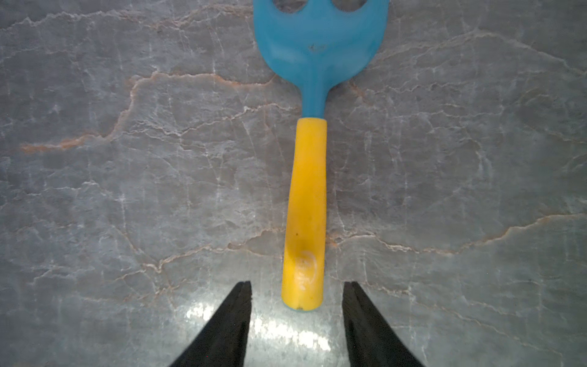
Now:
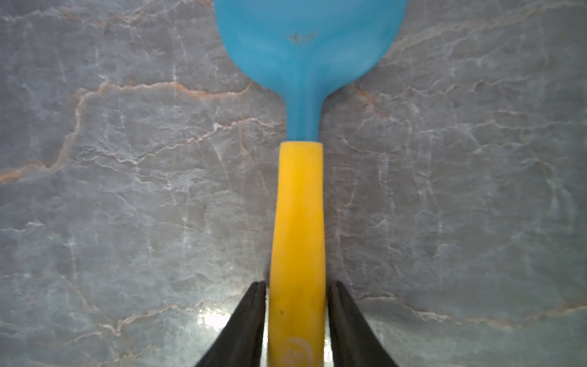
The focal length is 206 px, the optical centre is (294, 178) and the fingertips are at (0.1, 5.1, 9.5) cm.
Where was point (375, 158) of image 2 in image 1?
[362, 135]
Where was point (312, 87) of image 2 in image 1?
[321, 81]
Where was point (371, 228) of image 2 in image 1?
[358, 185]
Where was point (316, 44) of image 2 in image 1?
[326, 52]
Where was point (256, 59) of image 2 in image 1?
[282, 60]
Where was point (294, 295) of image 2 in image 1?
[306, 221]
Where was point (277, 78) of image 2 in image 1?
[296, 74]
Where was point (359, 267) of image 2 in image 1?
[349, 213]
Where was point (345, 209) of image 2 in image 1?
[340, 171]
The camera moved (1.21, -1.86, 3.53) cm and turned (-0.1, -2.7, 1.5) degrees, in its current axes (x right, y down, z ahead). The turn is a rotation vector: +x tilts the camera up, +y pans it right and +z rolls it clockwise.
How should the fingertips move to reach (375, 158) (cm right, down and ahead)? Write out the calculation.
Same point in image 1: (362, 135)
Lens distortion: small, but non-square pixels can throw off triangulation
Estimated depth ≈ 9.3 cm
Right of the camera = (x - centre x) × depth / focal length = (375 - 294) × 9.3 / 206 = 3.7 cm
Down from the camera = (y - centre y) × depth / focal length = (158 - 178) × 9.3 / 206 = -0.9 cm
Offset = (right, down, depth) - fingertips = (3.7, -0.9, 9.3) - (0.1, 5.1, 9.5) = (3.6, -6.0, -0.2) cm
Between the fingers? no
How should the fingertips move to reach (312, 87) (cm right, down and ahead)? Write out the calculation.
Same point in image 1: (321, 81)
Lens distortion: small
Corrected for the turn = (321, 81) rotated by (0.1, 2.7, -1.5) degrees = (328, 79)
Disparity in x = 328 - 312 = 16 px
Pixels from centre = 328 - 294 = 34 px
Depth = (focal length × move right - pixels from centre × move ahead) / disparity = (206 × 1.21 - 34 × 3.53) / 16 = (249.26 - 120.02) / 16 = 129.24 / 16 = 8.1 cm
Right of the camera ≈ 0.7 cm
Down from the camera ≈ -3.3 cm
Offset = (right, down, depth) - fingertips = (0.7, -3.3, 8.1) - (0.1, 5.1, 9.5) = (0.6, -8.4, -1.4) cm
Between the fingers? no
